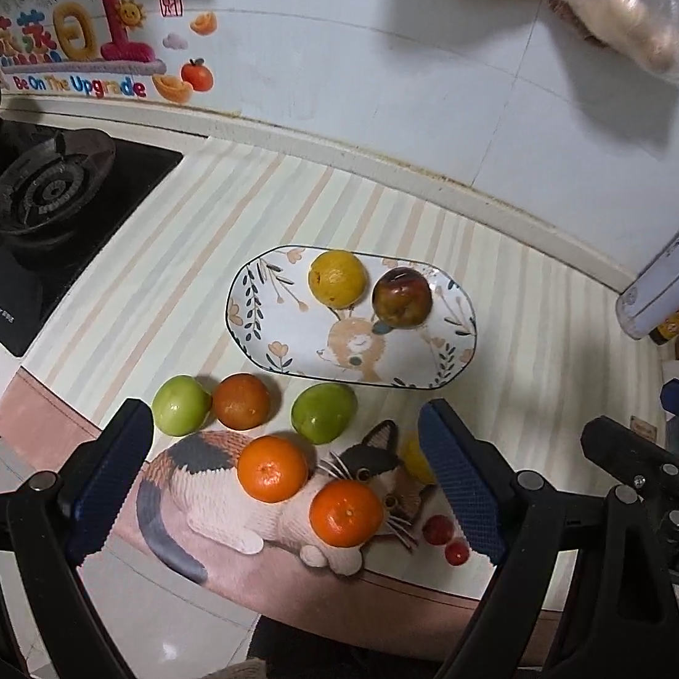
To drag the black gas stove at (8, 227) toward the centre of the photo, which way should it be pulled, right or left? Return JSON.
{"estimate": "right"}

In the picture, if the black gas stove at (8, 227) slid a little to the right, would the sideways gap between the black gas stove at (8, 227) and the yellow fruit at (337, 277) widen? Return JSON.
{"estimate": "no"}

